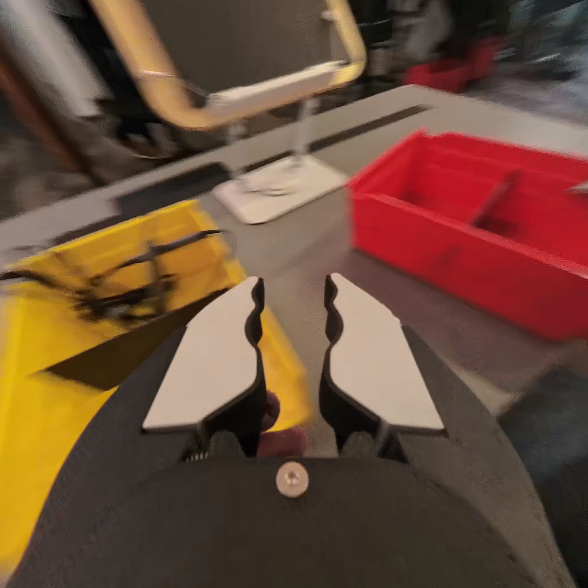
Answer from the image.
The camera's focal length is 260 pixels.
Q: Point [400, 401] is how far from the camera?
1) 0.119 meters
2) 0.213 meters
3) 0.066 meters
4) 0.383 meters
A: 3)
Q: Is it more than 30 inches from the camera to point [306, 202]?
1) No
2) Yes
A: 1)
